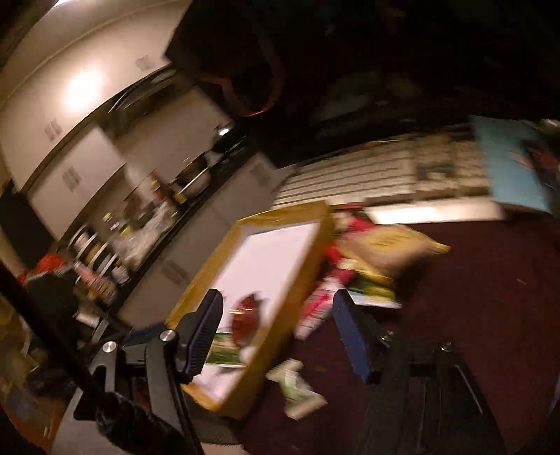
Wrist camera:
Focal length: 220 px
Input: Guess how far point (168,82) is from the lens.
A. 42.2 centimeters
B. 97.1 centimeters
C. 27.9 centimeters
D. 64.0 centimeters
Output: B
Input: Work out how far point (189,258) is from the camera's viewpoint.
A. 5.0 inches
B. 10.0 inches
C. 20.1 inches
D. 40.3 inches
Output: D
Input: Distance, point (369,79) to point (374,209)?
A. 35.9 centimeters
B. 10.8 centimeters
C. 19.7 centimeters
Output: C
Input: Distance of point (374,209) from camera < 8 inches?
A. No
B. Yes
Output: A
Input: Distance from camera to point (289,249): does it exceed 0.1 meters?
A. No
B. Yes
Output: B
